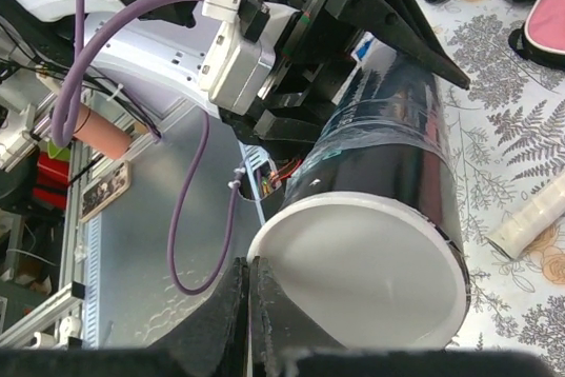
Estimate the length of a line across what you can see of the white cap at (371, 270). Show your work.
Physical size ≈ 6.2 cm
Edge pixels: (295, 202), (449, 340)
Size in the image = √((449 - 295)² + (340 - 202)²) = 207 px
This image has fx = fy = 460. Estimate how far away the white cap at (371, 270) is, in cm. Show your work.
Depth = focal length × physical size / size in the image = 460 × 6.2 / 207 = 13.8 cm
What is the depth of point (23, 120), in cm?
132.0
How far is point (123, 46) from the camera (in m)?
0.531
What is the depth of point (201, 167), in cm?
75.2
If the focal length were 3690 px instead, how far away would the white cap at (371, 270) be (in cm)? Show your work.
Depth = focal length × physical size / size in the image = 3690 × 6.2 / 207 = 110.5 cm
